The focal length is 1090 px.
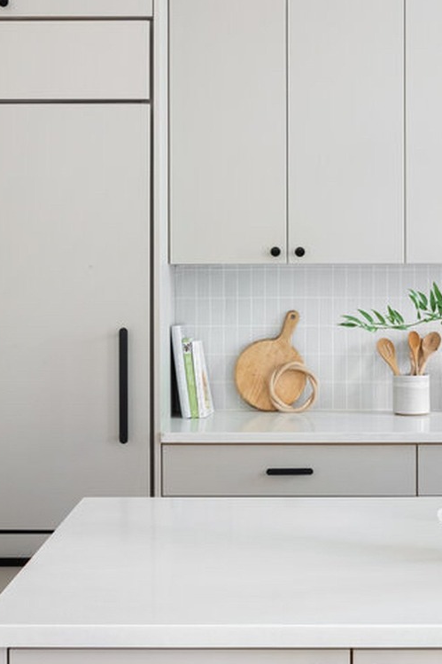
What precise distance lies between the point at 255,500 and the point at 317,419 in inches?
55.0

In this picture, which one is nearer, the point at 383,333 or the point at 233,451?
the point at 233,451

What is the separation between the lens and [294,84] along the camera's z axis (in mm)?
3543

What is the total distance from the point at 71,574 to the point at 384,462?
1.76 metres

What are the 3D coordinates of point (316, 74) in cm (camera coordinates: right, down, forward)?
(31, -85, 354)

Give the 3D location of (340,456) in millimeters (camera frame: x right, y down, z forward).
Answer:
(360, 375, 3288)

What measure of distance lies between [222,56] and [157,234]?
2.38 feet

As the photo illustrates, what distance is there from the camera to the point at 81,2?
10.5 feet

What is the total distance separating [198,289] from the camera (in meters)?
3.92

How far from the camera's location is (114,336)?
3252 millimetres

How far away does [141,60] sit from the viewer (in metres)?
3.20

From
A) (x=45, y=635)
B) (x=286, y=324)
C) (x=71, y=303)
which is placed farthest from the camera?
(x=286, y=324)

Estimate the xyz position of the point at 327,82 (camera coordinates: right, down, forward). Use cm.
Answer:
(35, -82, 354)

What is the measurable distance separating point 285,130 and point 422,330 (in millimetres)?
888

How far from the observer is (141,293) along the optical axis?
324 cm

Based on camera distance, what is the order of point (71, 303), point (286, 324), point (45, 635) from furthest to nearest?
1. point (286, 324)
2. point (71, 303)
3. point (45, 635)

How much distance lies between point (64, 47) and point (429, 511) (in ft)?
6.03

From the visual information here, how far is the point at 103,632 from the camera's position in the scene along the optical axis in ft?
4.71

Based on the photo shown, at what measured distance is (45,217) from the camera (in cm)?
323

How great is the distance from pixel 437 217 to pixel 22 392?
144cm

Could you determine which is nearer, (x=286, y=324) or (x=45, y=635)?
(x=45, y=635)

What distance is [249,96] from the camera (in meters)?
3.56
